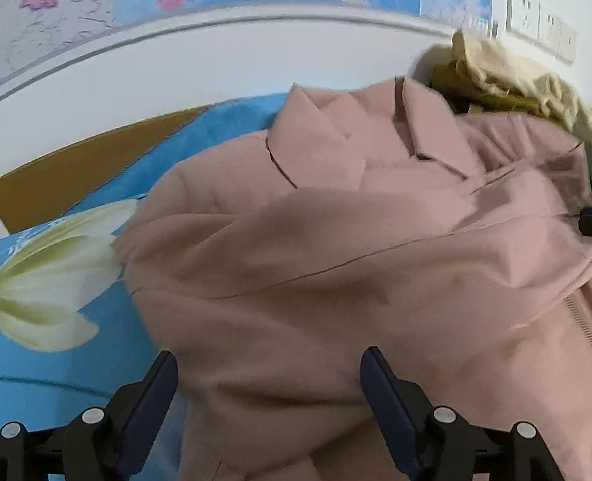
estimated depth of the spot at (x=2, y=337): 13.4 centimetres
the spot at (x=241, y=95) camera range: 31.9 centimetres
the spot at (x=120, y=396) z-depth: 7.2 centimetres
